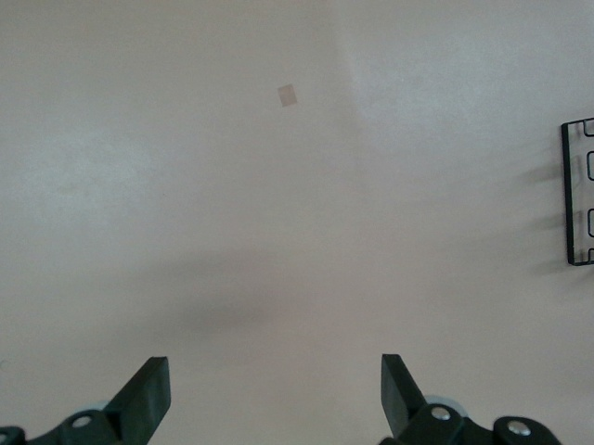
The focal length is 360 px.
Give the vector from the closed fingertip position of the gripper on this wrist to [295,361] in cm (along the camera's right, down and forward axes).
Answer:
(0.3, 16.9, 45.3)

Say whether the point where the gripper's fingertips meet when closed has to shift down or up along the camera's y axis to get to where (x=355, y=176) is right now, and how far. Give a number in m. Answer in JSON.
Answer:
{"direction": "up", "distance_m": 0.141}

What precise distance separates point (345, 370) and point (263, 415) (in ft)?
0.56

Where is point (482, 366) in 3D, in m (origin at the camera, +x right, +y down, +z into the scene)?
(0.310, 0.239, 0.608)

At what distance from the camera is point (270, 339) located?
2.010 feet

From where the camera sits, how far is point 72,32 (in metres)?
0.55

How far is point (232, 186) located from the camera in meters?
0.57

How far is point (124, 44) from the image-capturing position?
0.55m

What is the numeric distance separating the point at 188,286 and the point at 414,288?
0.38 meters

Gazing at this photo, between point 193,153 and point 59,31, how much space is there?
27.1 cm

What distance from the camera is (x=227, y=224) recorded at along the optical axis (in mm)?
584

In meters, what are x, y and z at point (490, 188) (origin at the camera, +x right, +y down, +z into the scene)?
(0.299, -0.060, 0.562)

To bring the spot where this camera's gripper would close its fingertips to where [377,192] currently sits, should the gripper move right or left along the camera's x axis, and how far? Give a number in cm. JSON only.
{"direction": "right", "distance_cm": 13.2}

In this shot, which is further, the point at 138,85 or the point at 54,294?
the point at 54,294

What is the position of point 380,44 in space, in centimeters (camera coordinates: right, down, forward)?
(12.0, -27.2, 53.4)

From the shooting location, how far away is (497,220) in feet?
1.87

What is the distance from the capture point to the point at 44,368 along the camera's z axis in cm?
63.5

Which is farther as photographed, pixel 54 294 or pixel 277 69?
pixel 54 294

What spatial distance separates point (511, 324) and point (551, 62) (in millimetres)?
414

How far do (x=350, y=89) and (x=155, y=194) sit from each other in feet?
1.15

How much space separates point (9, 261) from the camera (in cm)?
60.6

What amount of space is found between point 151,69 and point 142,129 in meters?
0.09

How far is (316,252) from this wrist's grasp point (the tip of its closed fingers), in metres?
0.42

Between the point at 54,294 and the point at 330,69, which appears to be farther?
the point at 54,294

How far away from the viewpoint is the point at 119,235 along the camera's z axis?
0.59 m
